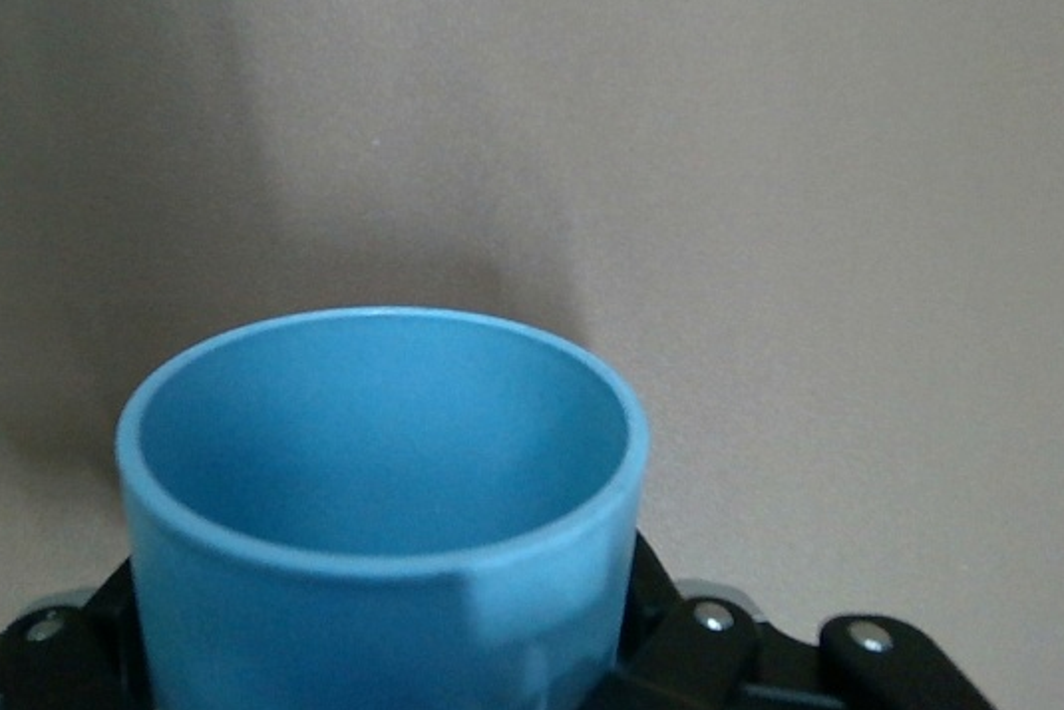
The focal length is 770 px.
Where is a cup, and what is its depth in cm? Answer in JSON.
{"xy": [380, 500], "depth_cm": 15.5}
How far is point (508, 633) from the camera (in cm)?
9.3
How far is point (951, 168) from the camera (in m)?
0.192
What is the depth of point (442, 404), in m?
0.152
